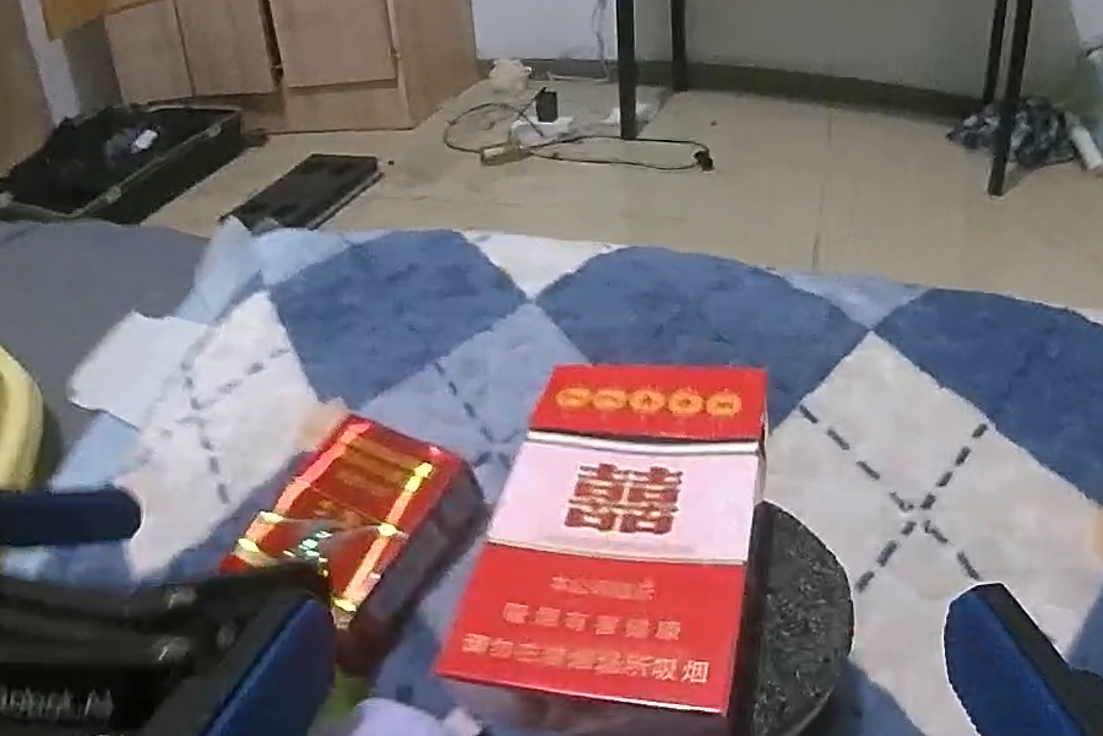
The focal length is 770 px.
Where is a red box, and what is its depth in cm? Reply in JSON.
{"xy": [601, 613], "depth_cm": 15.0}
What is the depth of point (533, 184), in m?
1.482
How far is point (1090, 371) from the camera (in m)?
0.289
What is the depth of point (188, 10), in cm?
160.0
